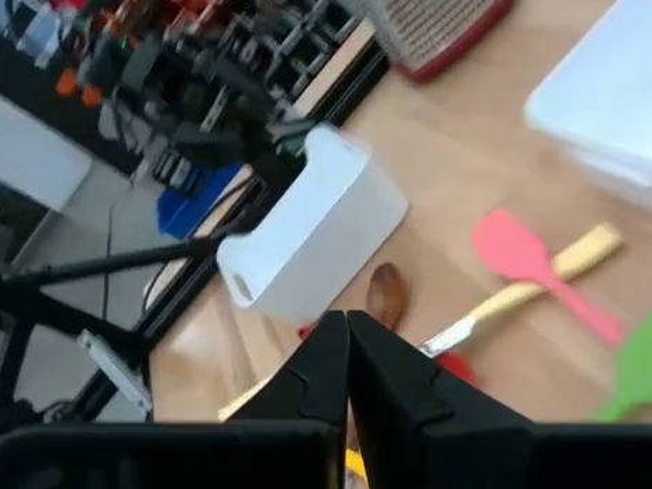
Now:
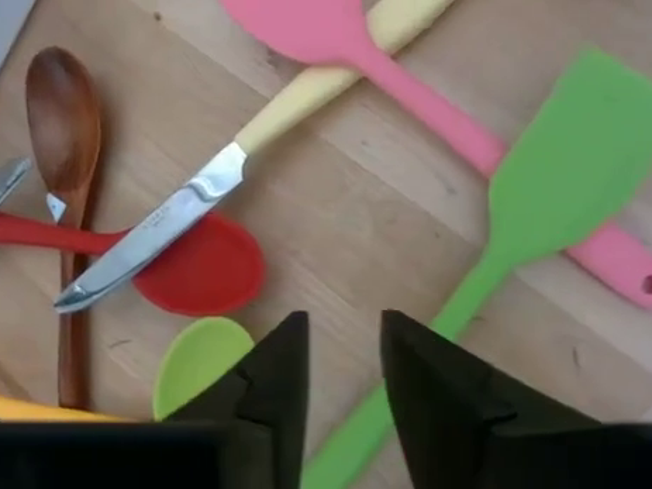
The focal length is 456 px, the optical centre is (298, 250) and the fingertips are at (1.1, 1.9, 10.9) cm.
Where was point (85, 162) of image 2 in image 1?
[390, 318]
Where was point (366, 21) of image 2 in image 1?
[551, 262]
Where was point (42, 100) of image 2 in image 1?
[377, 286]
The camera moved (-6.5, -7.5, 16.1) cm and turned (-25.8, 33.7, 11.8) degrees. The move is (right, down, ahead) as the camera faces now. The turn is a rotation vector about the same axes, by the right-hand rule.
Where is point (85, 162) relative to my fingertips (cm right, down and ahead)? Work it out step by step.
Match in image 1: (390, 318)
Lens distortion: small
Corrected for the turn = (390, 318) rotated by (25.8, -33.7, -11.8) degrees = (96, 109)
Shift in y = 109 - 162 = -53 px
Pixels from centre = 109 - 250 = -141 px
Depth = (focal length * move down - pixels from centre * move ahead) / shift = (456 * (-7.5) - (-141) * 16.1) / (-53) = (-3420 - (-2270.1)) / (-53) = -1149.9 / (-53) = 21.7 cm
Right of the camera = (x - centre x) * depth / focal length = (85 - 298) * 21.7 / 456 = -10.1 cm
Down from the camera = (y - centre y) * depth / focal length = (162 - 250) * 21.7 / 456 = -4.2 cm
From the fingertips = (right, down, depth) - fingertips = (-10.1, -4.2, 21.7) - (1.1, 1.9, 10.9) = (-11.2, -6.1, 10.8) cm
Would closing now pinch that exact spot? no
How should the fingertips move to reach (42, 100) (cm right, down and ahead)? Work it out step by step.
Match in image 1: (377, 286)
Lens distortion: small, but the point shifts too little to triangulate reliably
Estimated depth ≈ 21.8 cm
Right of the camera ≈ -12.4 cm
Down from the camera ≈ -7.2 cm
From the fingertips = (right, down, depth) - fingertips = (-12.4, -7.2, 21.8) - (1.1, 1.9, 10.9) = (-13.5, -9.1, 10.9) cm
Would closing now pinch that exact spot? no
